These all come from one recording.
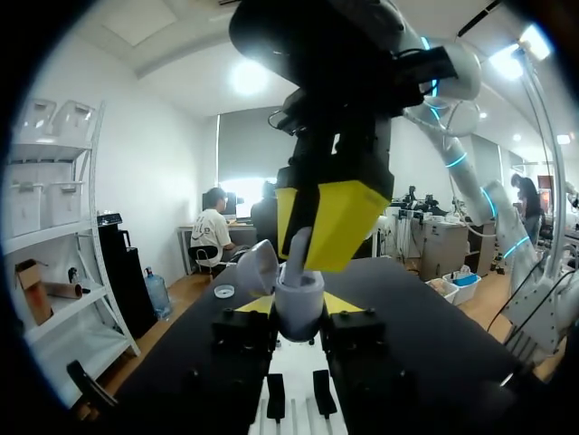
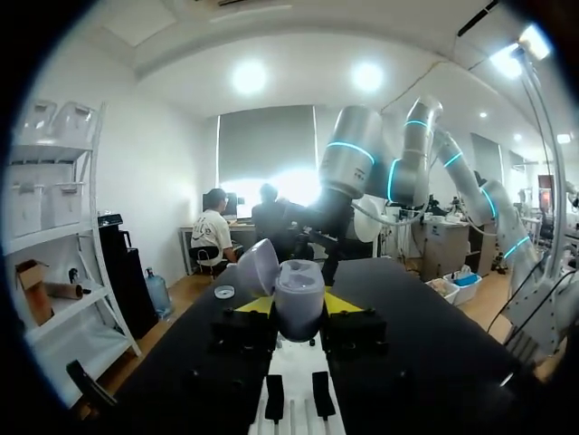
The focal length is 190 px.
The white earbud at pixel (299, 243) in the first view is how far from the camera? 0.08 m.
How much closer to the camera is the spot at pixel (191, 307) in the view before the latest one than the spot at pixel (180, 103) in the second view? 1.53 m.
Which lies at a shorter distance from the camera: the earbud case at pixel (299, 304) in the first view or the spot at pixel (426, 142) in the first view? The earbud case at pixel (299, 304) in the first view.
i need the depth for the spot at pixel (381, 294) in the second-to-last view 0.46 m.
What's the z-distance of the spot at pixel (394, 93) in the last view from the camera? 2.02 m.
